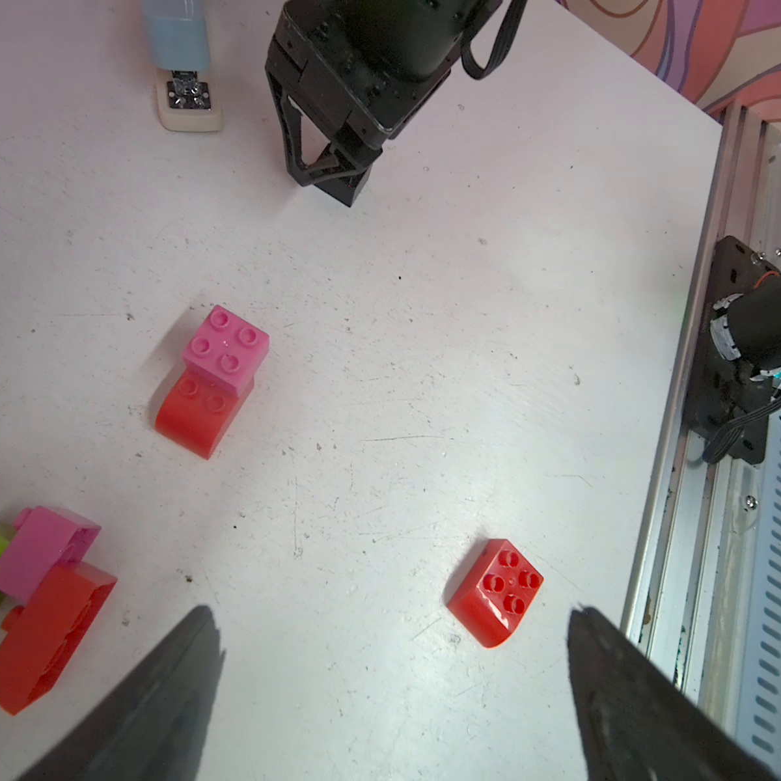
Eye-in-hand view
If the single red brick seen at (495, 591) is pushed straight away from the pink brick seen at (225, 345), which way does the single red brick seen at (495, 591) slide in the image, left or right? Right
Suppose the red curved brick seen at (194, 423) got nudged directly toward the single red brick seen at (495, 591). Would it move to the left or right in the image? Right
Using screen coordinates where y increases downward, is the dy needed to move a cursor from the red curved brick seen at (194, 423) to the single red brick seen at (495, 591) negative or positive? Positive
If the photo were rotated a quarter turn counterclockwise, would the pink brick seen at (225, 345) end up nearer the top or bottom? Bottom
